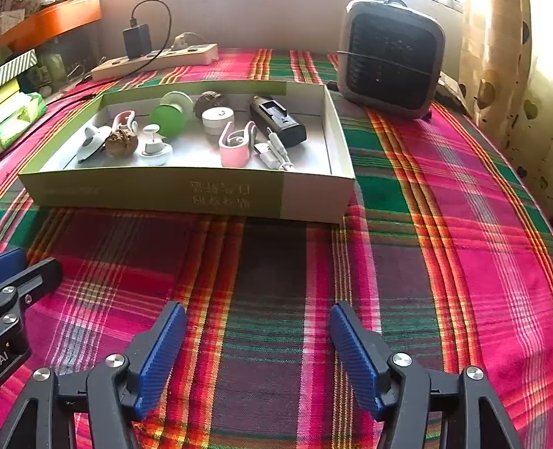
Tell me how far into the scene the white jar at (216,120) sits, measured from the camera. Report lengths in inches. Answer: 8.0 inches, roughly.
Estimate how far the white jar at (216,120) lies from the pink clip at (235,153) in the physical scene. Report lengths in inches. Answer: Roughly 1.8 inches.
Looking at this photo, what's the depth of the pink clip at (235,153), in inches? Answer: Maybe 7.1 inches.
For the surface at (308,314) and the green round lid at (167,119), which is farther from the camera? Answer: The green round lid at (167,119) is the farther one.
